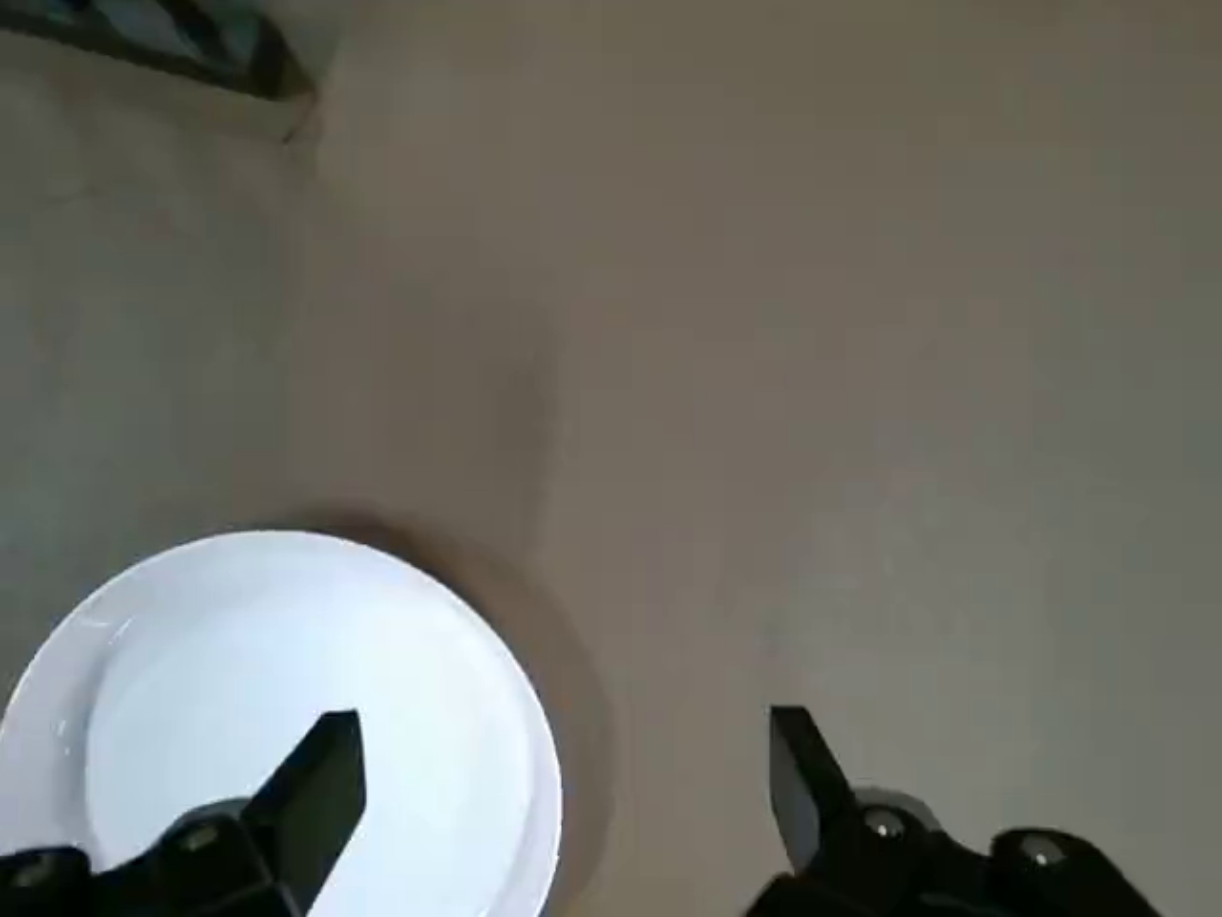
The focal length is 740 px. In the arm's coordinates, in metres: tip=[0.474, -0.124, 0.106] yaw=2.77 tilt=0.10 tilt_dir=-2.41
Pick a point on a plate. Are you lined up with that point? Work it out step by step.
Plate: pixel (167, 696)
Spot straight below the gripper: (577, 609)
Offset right in the picture ~ -0.143 m
Offset up in the picture ~ -0.028 m
Picture right, in the arm's axes = (cos(yaw), sin(yaw)) = (cos(2.77), sin(2.77)) = (-0.932, 0.363)
Picture up, in the arm's axes = (-sin(yaw), cos(yaw)) = (-0.363, -0.932)
Move = offset right * picture right + offset up * picture up = -0.143 * (-0.932, 0.363) + (-0.028) * (-0.363, -0.932) = (0.143, -0.026) m
Goal = tip + move = (0.474, -0.124) + (0.143, -0.026) = (0.617, -0.150) m
Length of the move = sqrt(0.143**2 + (-0.026)**2) = 0.145 m
Lined up (within 0.02 m)? 0.145 >= 0.02, so no
